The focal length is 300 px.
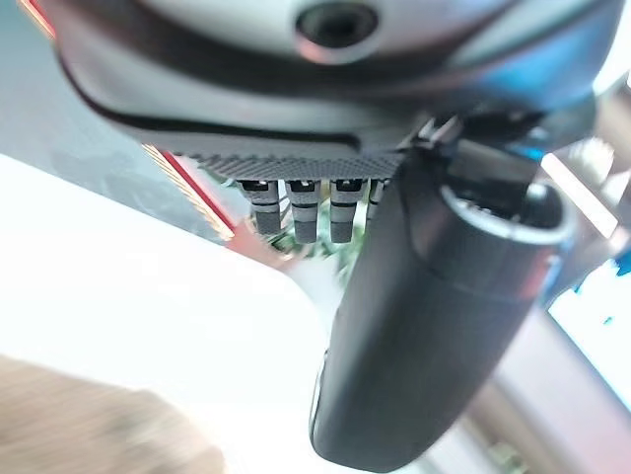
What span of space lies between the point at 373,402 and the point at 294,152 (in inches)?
2.35

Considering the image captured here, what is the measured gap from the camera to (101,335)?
19.8 centimetres

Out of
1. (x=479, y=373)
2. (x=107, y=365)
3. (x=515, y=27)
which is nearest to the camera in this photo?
(x=515, y=27)

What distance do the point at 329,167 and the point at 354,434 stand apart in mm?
67

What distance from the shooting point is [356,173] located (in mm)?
77

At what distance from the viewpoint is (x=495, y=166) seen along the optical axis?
50 millimetres

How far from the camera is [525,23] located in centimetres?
3.9

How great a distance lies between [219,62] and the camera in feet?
0.148

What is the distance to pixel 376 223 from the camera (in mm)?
61

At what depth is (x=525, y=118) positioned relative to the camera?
5.1cm

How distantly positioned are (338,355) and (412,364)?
1.8 centimetres

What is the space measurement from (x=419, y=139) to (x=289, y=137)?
25 millimetres

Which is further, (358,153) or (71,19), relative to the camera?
(358,153)

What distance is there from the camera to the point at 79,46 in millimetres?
44

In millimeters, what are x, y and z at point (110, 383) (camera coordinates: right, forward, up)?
(-130, 178, -80)

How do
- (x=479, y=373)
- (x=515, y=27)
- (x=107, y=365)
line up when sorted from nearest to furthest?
(x=515, y=27), (x=479, y=373), (x=107, y=365)

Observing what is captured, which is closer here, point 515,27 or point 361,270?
point 515,27

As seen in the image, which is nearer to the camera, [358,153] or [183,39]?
[183,39]

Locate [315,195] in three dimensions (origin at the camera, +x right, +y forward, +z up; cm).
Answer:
(-0.7, 14.6, 2.6)

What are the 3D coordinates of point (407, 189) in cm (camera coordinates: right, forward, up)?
(1.4, 5.3, 1.1)

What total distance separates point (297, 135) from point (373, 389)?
5.7 cm

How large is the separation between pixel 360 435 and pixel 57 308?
21.5 cm

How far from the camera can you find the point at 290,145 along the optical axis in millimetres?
63
